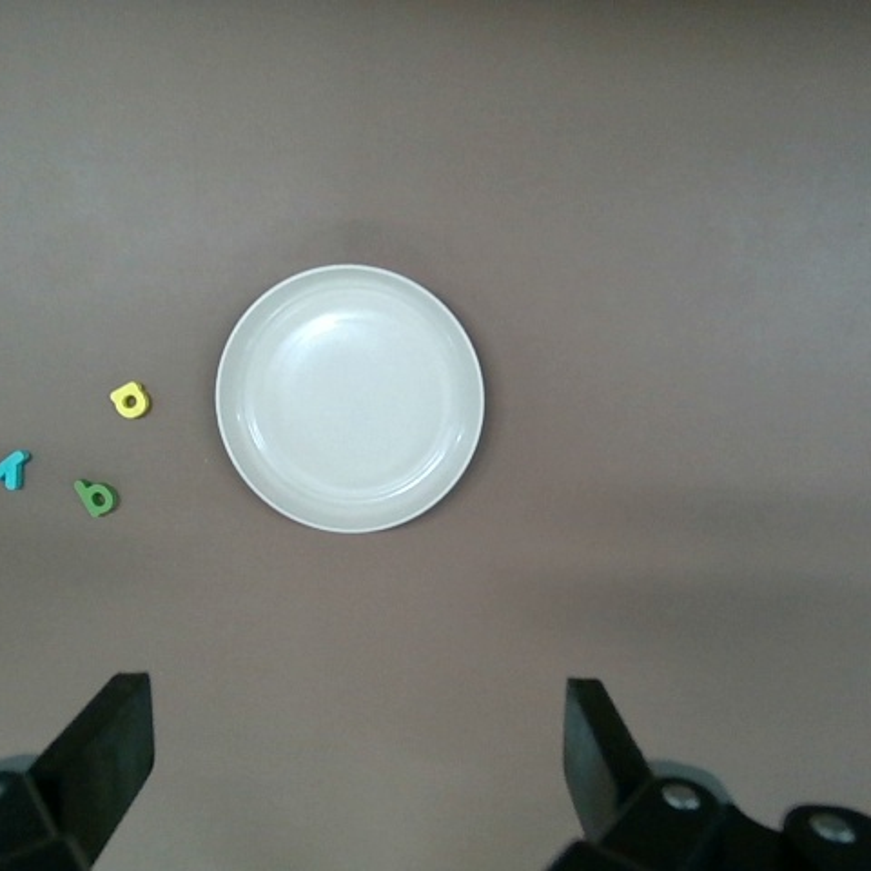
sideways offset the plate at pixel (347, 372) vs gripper Left by 34 mm
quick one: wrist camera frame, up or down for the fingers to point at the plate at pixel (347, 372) Up
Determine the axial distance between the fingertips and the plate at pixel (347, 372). Approximately 381 mm
